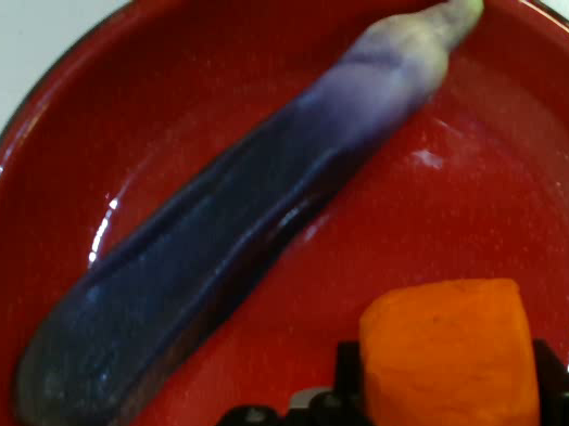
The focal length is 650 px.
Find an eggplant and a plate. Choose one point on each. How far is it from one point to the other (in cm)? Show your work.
Eggplant: pixel (235, 237), depth ≈ 21.0 cm
Plate: pixel (559, 194), depth ≈ 23.8 cm
Offset in the image plane ≈ 11.5 cm
Depth offset = 23.8 - 21.0 = 2.8 cm
Distance = √(offset in the image plane² + depth offset²) = √(11.5² + 2.8²) = 11.8 cm
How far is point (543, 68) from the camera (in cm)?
22.1
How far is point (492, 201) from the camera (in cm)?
24.3
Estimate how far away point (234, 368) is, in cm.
23.7
